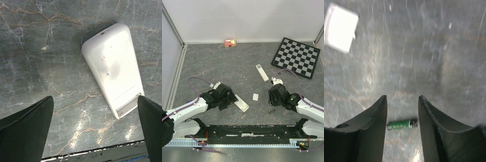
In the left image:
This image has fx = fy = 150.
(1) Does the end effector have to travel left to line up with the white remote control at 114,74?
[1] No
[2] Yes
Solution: 1
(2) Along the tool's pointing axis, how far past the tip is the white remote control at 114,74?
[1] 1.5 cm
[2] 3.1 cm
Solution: 2
